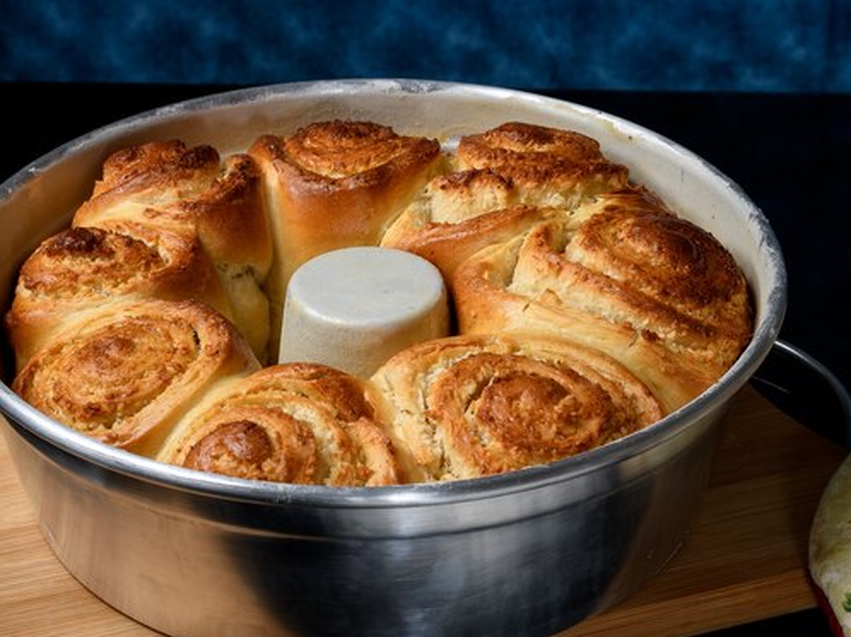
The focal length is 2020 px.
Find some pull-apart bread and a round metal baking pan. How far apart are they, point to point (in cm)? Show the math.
Pull-apart bread: at (436, 407), depth ≈ 61.0 cm
Round metal baking pan: at (316, 531), depth ≈ 56.6 cm
Gap in the image plane ≈ 4.7 cm
Depth gap = 61.0 - 56.6 = 4.4 cm
Distance = √(gap in the image plane² + depth gap²) = √(4.7² + 4.4²) = 6.4 cm
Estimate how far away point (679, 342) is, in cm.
64.8
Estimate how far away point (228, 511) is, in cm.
56.6
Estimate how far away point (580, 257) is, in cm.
67.1
